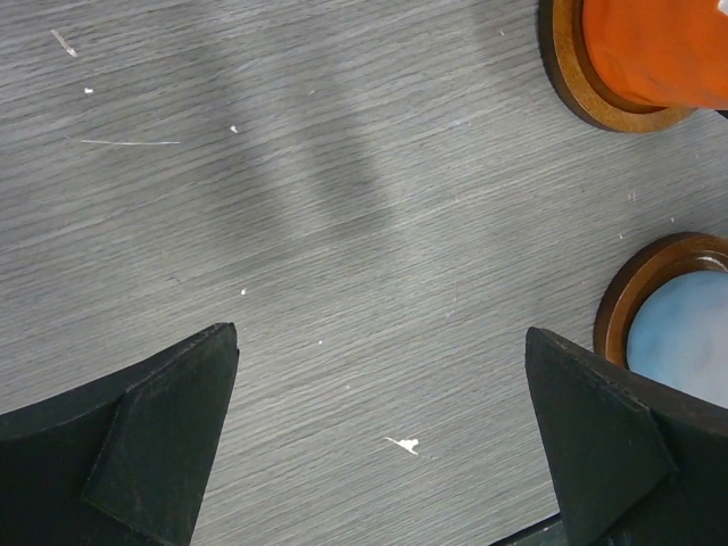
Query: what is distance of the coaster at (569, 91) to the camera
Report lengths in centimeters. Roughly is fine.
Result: Its depth is about 23 centimeters.
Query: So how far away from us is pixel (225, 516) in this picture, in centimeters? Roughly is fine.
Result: 27 centimeters.
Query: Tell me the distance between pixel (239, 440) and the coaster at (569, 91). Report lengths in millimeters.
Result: 236 millimeters
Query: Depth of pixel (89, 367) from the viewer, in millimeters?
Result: Somewhere near 228 millimeters.
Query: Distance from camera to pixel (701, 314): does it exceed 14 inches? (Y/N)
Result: N
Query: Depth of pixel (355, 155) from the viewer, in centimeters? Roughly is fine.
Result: Estimated at 22 centimeters.
